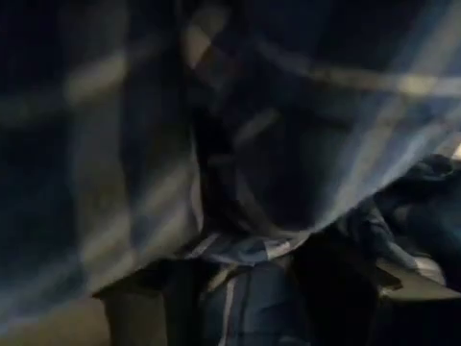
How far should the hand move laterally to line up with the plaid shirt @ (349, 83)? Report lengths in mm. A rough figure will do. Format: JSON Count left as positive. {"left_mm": -14}
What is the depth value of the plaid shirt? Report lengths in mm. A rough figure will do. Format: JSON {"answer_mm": 54}
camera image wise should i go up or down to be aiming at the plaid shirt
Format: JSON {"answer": "up"}
